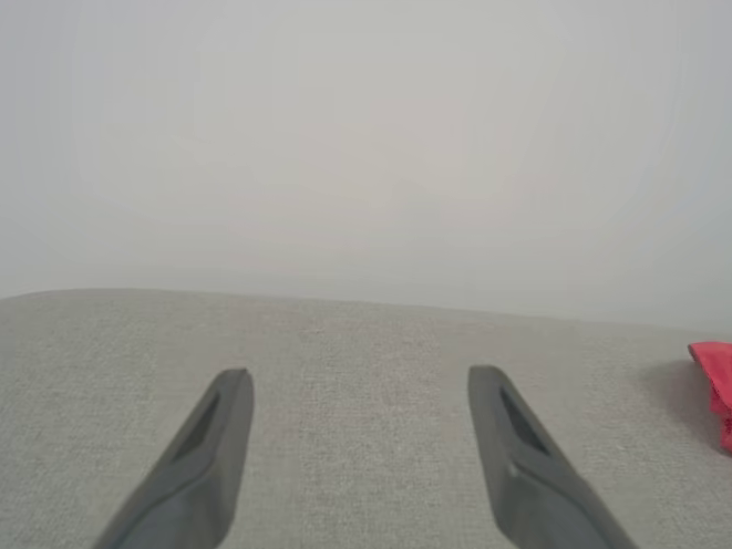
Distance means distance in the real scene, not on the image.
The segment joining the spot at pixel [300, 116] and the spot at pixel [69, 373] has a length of 0.323 m.
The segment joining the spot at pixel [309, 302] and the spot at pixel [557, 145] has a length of 0.331 m.
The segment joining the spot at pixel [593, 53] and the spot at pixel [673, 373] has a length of 0.330 m.
